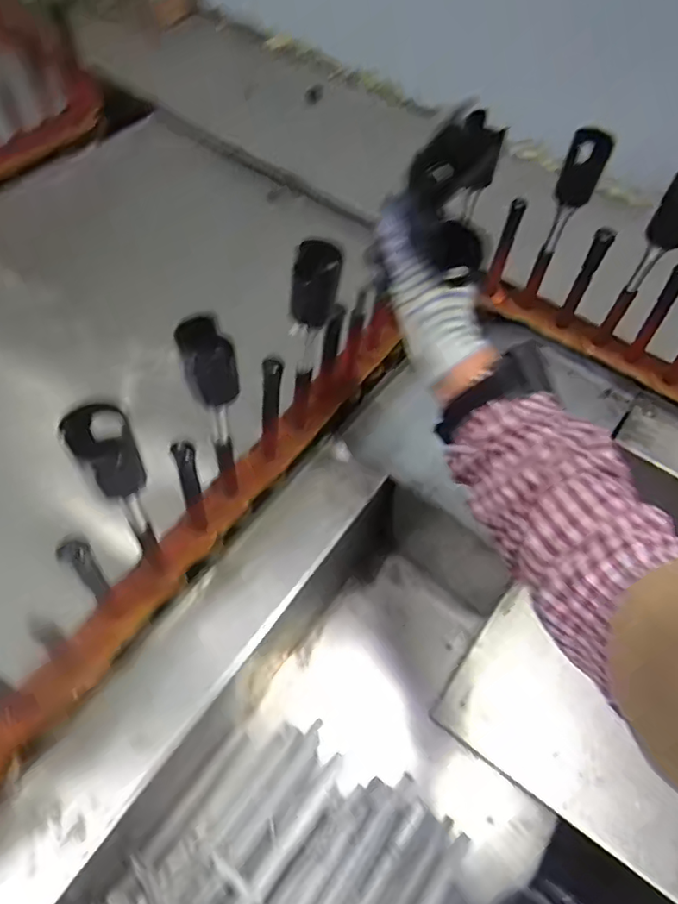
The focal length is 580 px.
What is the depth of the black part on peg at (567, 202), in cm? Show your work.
Edge pixels: (598, 128), (528, 304)
True size ≈ 22.0 cm
Apparent size = √((598 − 528)² + (304 − 128)²) = 189 px
Distance from the camera = focal length × true size ÷ apparent size = 580 × 22.0 ÷ 189 = 67.5 cm
